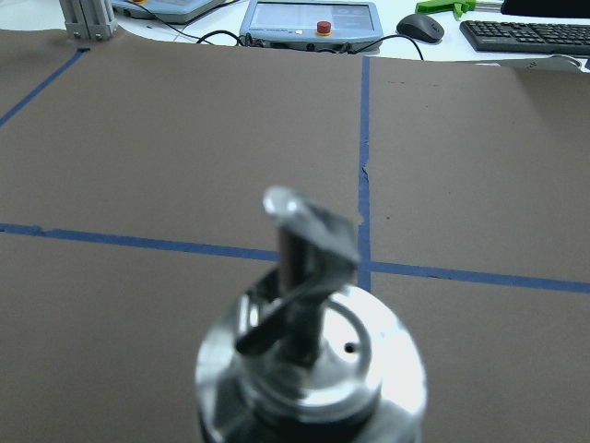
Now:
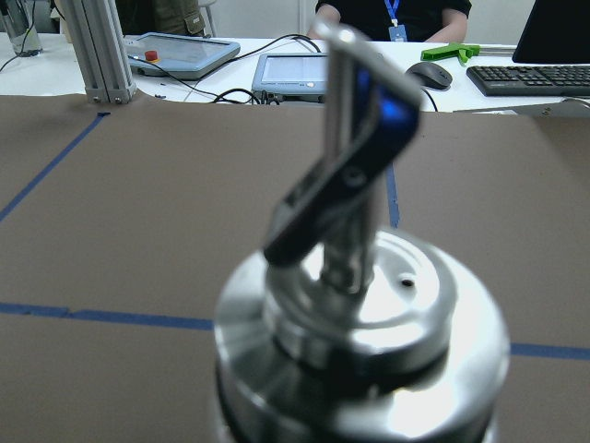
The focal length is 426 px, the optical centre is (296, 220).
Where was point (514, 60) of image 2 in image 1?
[502, 12]
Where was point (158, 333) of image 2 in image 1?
[125, 252]
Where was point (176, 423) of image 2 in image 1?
[138, 328]
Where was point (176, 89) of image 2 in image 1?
[162, 33]
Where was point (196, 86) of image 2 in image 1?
[184, 30]
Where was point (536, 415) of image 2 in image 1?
[473, 332]
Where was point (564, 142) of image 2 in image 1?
[541, 94]
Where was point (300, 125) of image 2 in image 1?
[282, 67]
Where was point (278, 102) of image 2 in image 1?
[264, 47]
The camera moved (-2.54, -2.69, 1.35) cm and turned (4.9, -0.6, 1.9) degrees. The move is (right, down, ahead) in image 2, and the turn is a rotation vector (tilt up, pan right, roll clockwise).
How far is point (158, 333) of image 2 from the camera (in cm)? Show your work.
In image 1: (125, 252)
Lens distortion: small
Corrected for the turn = (125, 252) rotated by (-4.9, 0.6, -1.9) degrees = (130, 294)
Disparity in y = 294 - 333 = -39 px
Pixels from centre = 294 - 220 = 74 px
Depth = (focal length * move down - pixels from centre * move ahead) / disparity = (426 * (-2.69) - 74 * 1.35) / (-39) = (-1145.94 - 99.9) / (-39) = -1245.84 / (-39) = 31.9 cm
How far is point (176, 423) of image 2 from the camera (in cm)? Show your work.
In image 1: (138, 328)
Lens distortion: small
Corrected for the turn = (138, 328) rotated by (-4.9, 0.6, -1.9) degrees = (143, 373)
Disparity in y = 373 - 423 = -50 px
Pixels from centre = 373 - 220 = 153 px
Depth = (focal length * move down - pixels from centre * move ahead) / disparity = (426 * (-2.69) - 153 * 1.35) / (-50) = (-1145.94 - 206.55) / (-50) = -1352.49 / (-50) = 27.0 cm
